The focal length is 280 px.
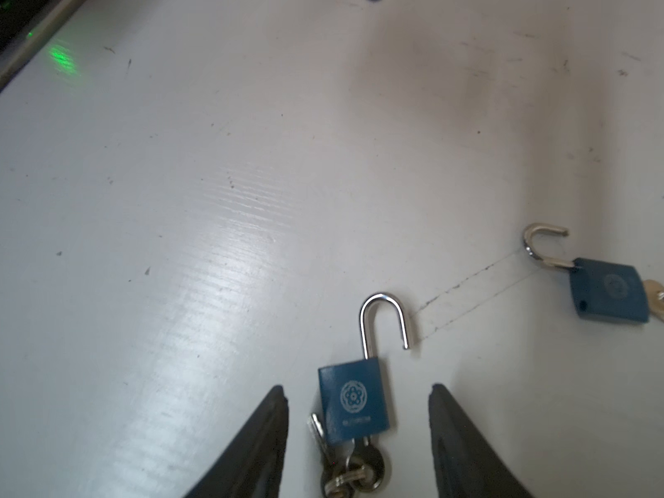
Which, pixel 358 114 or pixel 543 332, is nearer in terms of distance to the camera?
pixel 543 332

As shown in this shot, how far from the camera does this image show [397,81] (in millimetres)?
165

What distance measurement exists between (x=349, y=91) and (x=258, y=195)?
0.081 metres

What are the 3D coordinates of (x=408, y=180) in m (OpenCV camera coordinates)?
(0.041, -0.034, 0.144)

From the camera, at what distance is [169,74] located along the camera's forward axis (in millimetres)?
177

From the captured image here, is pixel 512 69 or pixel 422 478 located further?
pixel 512 69

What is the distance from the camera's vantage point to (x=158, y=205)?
0.150 metres

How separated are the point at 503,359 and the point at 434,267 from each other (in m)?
0.046

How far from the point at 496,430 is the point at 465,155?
0.403 ft

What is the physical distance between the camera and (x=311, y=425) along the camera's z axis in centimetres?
7.7

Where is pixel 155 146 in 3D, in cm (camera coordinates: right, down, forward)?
(-9.5, -5.3, 16.1)

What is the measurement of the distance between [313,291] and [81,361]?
0.100 metres

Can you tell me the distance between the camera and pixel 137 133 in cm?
16.5

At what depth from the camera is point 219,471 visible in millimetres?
61

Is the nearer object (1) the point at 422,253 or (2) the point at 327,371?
(2) the point at 327,371

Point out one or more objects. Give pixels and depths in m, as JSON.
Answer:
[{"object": "blue padlock", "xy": [353, 402], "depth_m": 0.106}, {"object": "shackle", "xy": [383, 318], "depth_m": 0.124}]

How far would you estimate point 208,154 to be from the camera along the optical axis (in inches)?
6.19

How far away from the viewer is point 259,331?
0.416 ft
